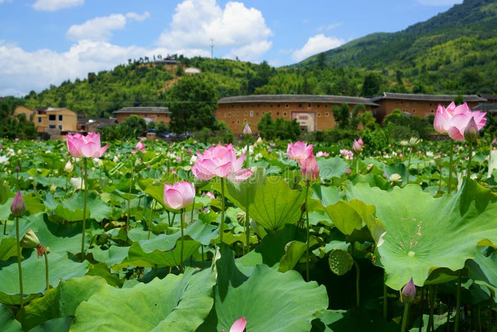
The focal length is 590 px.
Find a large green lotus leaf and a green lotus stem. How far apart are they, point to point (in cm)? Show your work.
Large green lotus leaf: at (158, 253), depth ≈ 283.5 cm
Green lotus stem: at (84, 205), depth ≈ 290.7 cm
Offset across the image ≈ 43.3 cm
Depth offset = 290.7 − 283.5 = 7.2 cm
Total distance = √(offset across the image² + depth offset²) = √(43.3² + 7.2²) = 43.9 cm
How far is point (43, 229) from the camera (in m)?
2.96
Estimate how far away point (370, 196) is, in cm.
283.8
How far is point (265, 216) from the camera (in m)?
2.88
